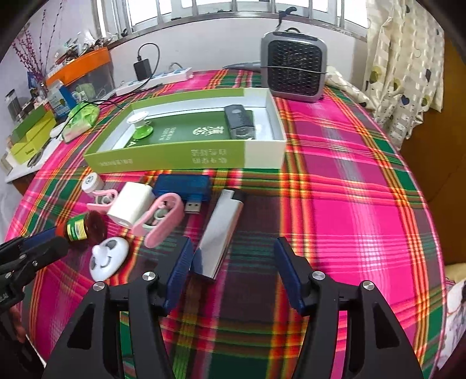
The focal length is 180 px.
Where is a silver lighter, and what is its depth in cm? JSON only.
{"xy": [211, 250], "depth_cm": 12.0}
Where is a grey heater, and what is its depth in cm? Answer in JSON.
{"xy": [293, 59], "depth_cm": 21.8}
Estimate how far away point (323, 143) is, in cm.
19.9
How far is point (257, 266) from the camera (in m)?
0.119
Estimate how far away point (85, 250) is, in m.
0.128
